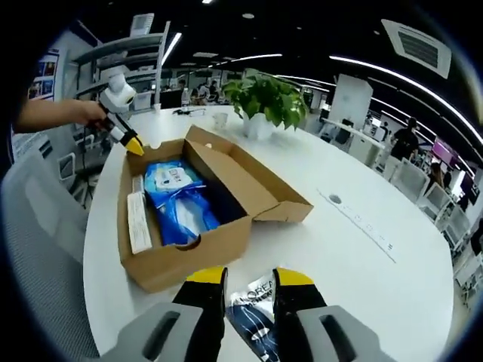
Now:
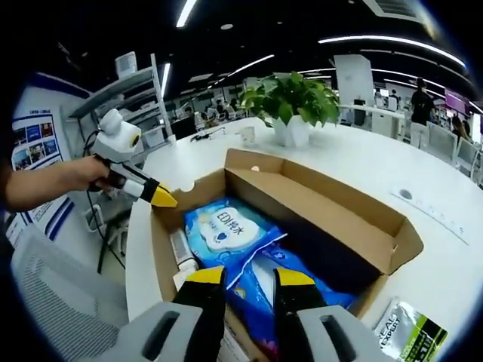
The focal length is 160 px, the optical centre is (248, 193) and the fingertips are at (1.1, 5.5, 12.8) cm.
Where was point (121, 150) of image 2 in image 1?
[118, 105]
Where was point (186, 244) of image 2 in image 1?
[142, 185]
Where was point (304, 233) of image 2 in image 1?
[217, 189]
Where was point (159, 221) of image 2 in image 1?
[128, 165]
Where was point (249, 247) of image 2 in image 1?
[178, 188]
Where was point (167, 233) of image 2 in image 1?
[131, 175]
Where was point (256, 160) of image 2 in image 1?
[211, 139]
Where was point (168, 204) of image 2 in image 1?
[137, 152]
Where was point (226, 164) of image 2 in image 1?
[187, 136]
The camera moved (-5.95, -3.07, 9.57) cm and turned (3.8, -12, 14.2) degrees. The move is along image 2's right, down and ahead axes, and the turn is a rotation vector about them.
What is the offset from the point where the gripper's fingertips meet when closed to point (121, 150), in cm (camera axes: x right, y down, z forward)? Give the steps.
Match in image 1: (118, 105)
Lens distortion: too large to triangulate
Estimated depth ≈ 17.8 cm
Right of the camera ≈ -19.1 cm
Down from the camera ≈ -6.5 cm
Offset = (right, down, depth) − fingertips = (-19.1, -6.5, 17.8) − (1.1, 5.5, 12.8) = (-20.2, -12.0, 5.0) cm
If I closed now, would that point be between the fingertips? no
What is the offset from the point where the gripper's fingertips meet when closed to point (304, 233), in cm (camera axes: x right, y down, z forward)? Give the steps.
Match in image 1: (217, 189)
Lens distortion: too large to triangulate
Estimated depth ≈ 15.7 cm
Right of the camera ≈ 5.8 cm
Down from the camera ≈ 4.2 cm
Offset = (right, down, depth) − fingertips = (5.8, 4.2, 15.7) − (1.1, 5.5, 12.8) = (4.7, -1.3, 2.9) cm
If I closed now, would that point be between the fingertips? no
